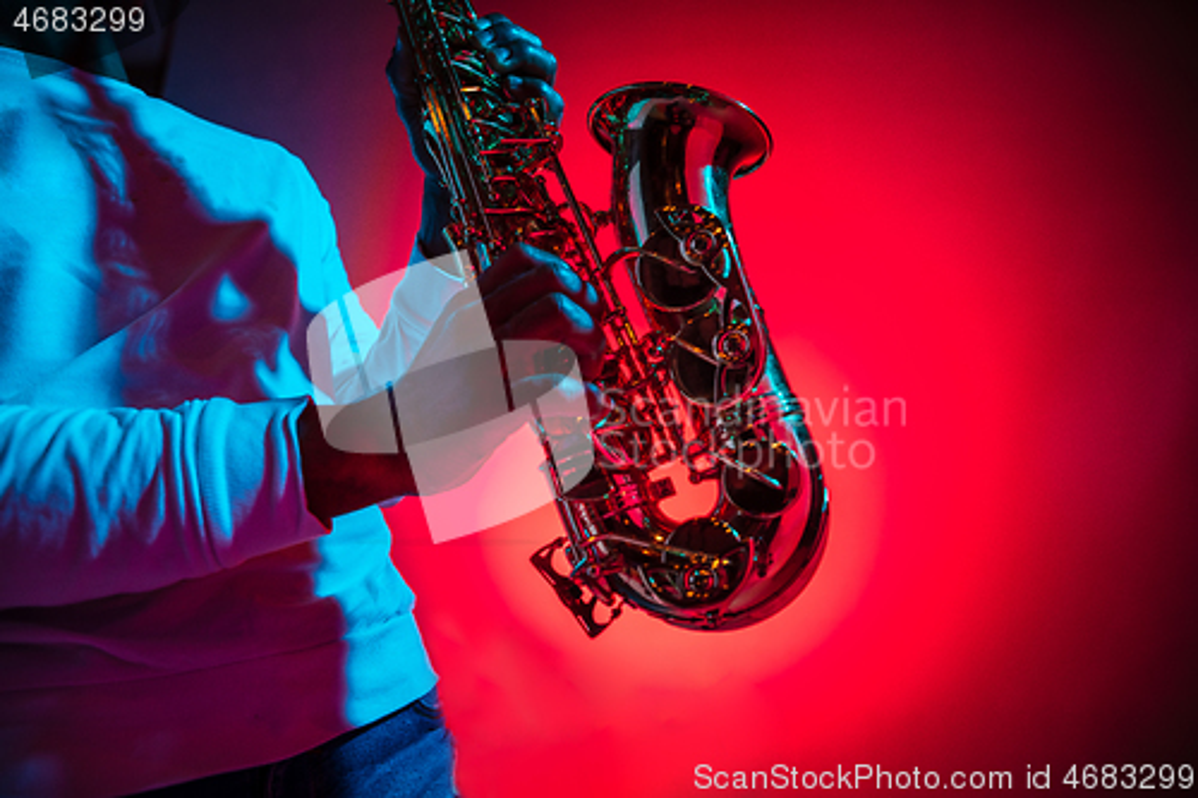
[request] If I'm looking through this camera, how far away is the dark trousers?
[reply] 0.52 metres
